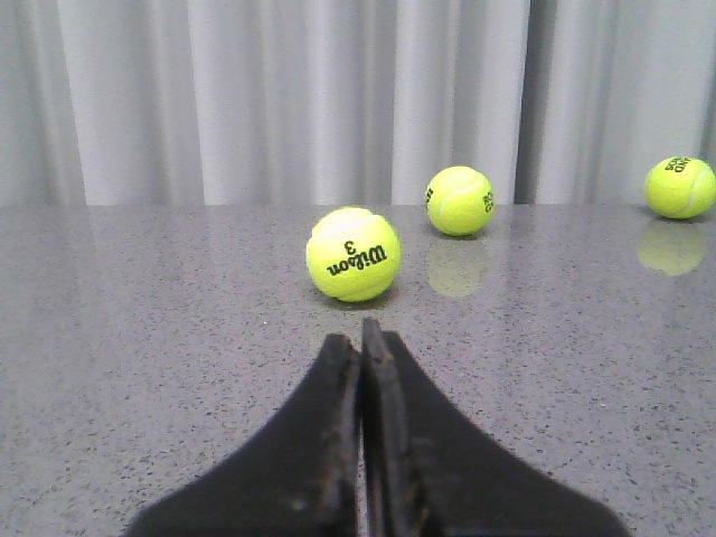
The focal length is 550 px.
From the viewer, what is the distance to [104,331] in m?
0.359

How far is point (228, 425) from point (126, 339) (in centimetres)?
12.0

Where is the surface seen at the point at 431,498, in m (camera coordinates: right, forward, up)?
(0.008, 0.062, -0.028)

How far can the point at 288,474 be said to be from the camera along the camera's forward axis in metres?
0.066

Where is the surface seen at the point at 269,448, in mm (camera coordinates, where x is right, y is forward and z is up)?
(-12, 73, -27)

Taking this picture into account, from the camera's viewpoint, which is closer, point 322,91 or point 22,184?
point 322,91

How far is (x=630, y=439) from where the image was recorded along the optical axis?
255 millimetres

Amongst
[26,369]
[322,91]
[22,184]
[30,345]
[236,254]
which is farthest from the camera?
[22,184]

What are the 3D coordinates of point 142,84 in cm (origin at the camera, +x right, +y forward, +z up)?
(-25.0, 63.9, 18.4)

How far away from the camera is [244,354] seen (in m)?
0.330

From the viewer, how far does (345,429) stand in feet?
0.271

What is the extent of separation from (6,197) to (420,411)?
0.733 meters

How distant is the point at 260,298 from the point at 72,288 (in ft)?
0.492

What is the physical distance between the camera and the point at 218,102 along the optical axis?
0.632 meters

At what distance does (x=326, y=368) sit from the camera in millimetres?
101

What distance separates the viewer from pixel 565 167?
2.165 feet

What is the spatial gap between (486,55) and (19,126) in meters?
0.549

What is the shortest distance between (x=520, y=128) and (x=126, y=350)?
50.8cm

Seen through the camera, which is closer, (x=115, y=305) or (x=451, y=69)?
(x=115, y=305)

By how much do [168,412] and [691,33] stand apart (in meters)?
0.646

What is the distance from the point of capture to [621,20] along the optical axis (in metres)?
0.617

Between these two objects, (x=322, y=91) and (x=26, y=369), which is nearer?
(x=26, y=369)

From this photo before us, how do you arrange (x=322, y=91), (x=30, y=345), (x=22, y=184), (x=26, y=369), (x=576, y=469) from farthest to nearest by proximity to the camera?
(x=22, y=184) > (x=322, y=91) > (x=30, y=345) > (x=26, y=369) > (x=576, y=469)
